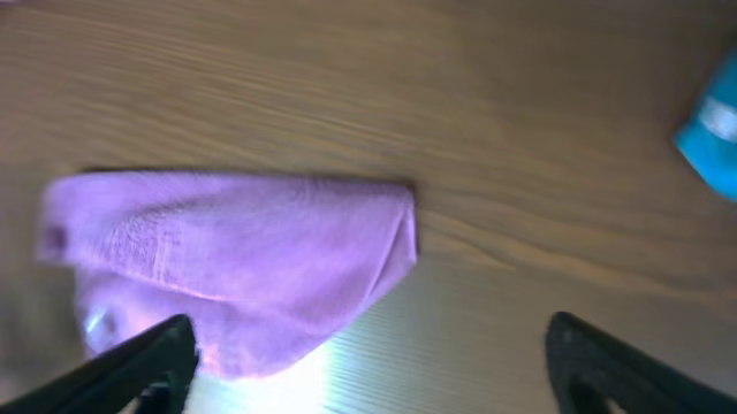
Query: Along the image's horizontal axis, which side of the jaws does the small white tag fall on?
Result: right
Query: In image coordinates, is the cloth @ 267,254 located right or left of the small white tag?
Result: left
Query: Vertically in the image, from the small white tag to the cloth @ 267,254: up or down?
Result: down
